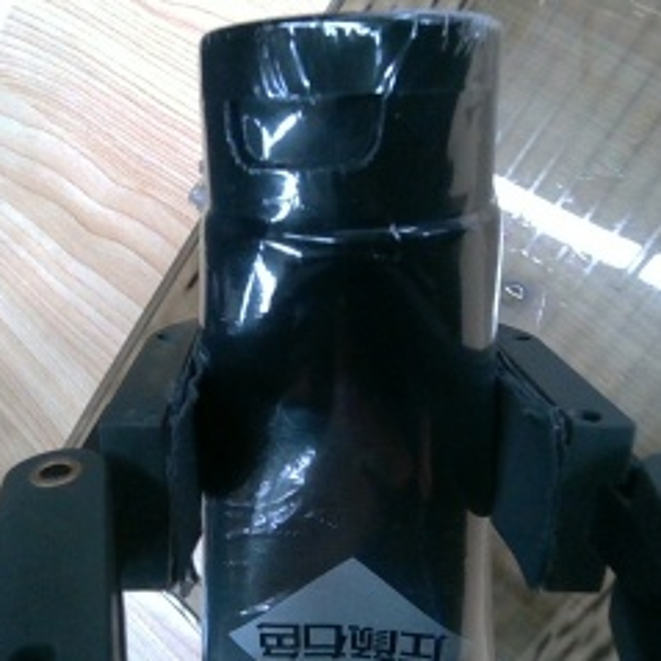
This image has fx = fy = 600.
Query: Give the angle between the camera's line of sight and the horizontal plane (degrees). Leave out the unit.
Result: 69
